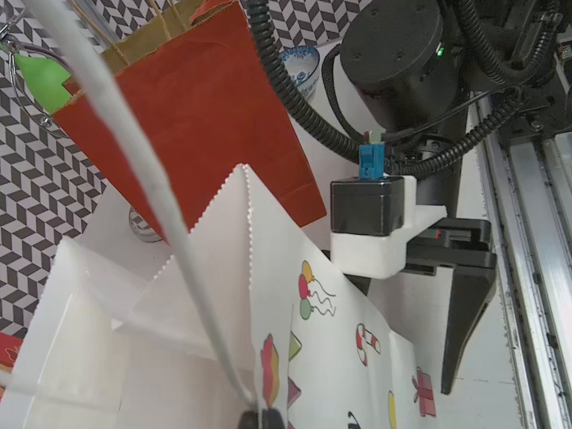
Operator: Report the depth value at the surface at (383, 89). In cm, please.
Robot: 20.9 cm
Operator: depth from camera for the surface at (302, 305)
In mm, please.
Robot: 153 mm
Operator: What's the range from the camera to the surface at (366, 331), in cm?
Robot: 21.2 cm
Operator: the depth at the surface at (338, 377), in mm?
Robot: 167 mm
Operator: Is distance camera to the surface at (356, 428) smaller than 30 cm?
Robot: Yes
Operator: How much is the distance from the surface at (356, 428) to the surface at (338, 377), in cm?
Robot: 2.5 cm
